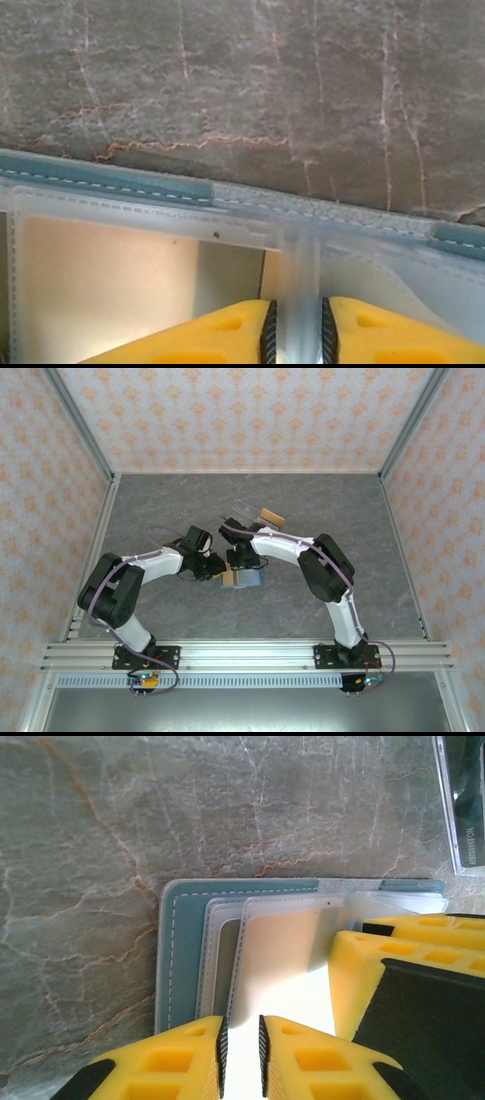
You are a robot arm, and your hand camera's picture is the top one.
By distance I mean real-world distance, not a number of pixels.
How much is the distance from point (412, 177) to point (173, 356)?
I get 5.0 centimeters.

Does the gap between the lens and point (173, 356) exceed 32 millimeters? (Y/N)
Y

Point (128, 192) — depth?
The depth is 9.8 centimeters.

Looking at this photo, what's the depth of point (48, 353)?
Looks like 11.4 centimeters.

